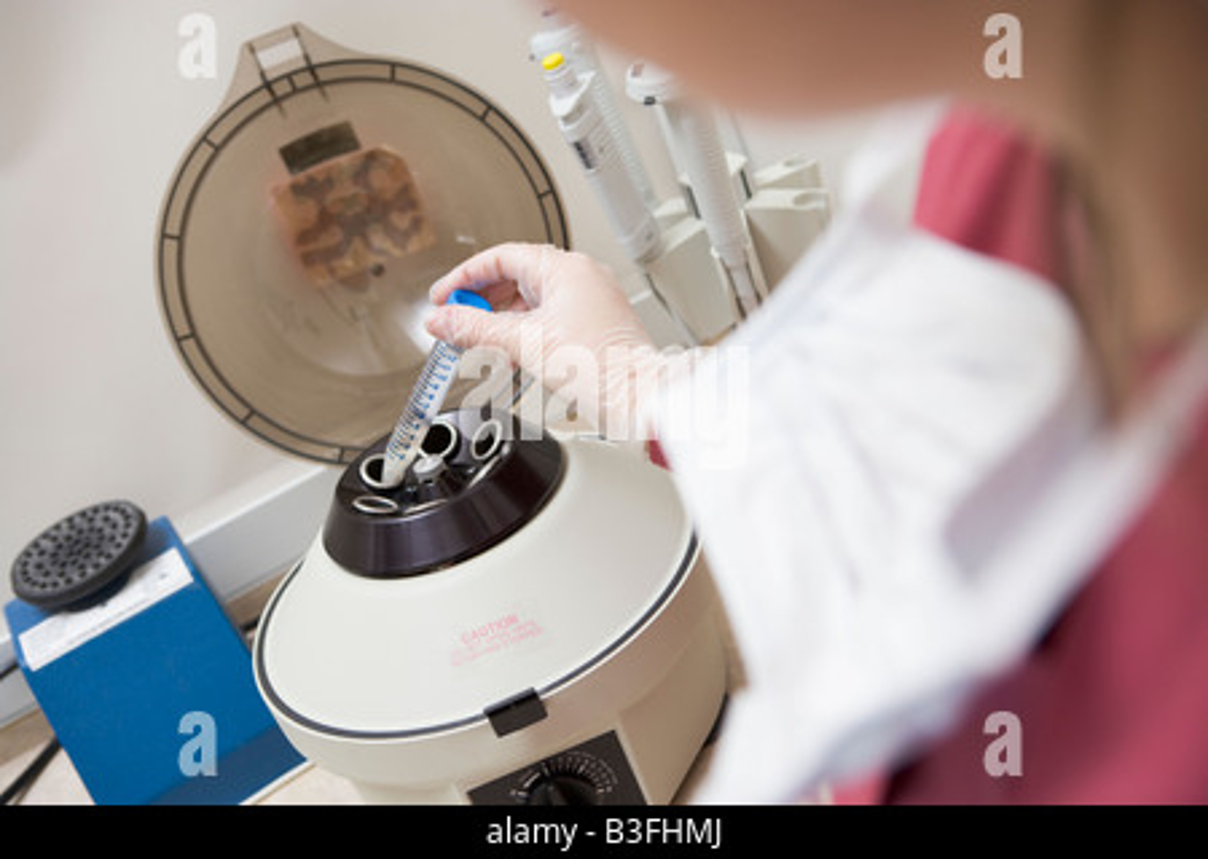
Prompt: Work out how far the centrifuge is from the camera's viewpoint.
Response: 91.6 cm

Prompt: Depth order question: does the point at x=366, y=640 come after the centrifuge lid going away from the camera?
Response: No

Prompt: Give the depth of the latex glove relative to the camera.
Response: 89.4 cm

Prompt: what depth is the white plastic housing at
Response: 87.9 cm

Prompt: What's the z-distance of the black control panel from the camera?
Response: 92.6 cm

